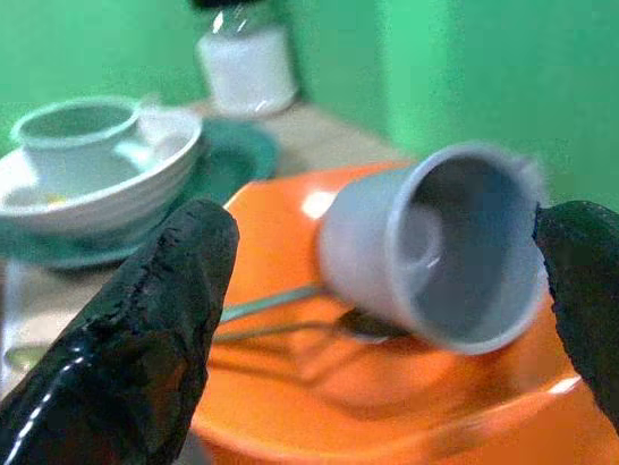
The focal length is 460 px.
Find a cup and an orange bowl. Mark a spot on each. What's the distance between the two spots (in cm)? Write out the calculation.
Cup: at (425, 244), depth: about 24.8 cm
Orange bowl: at (314, 396), depth: about 21.0 cm
Gap in the image plane: about 8.6 cm
Depth gap = 24.8 - 21.0 = 3.8 cm
Total distance = sqrt(gap in the image plane^2 + depth gap^2) = sqrt(8.6^2 + 3.8^2) = 9.4 cm
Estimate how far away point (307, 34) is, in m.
0.511
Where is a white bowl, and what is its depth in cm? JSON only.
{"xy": [123, 210], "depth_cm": 30.0}
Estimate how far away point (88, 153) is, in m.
0.313
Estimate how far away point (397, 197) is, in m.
0.177
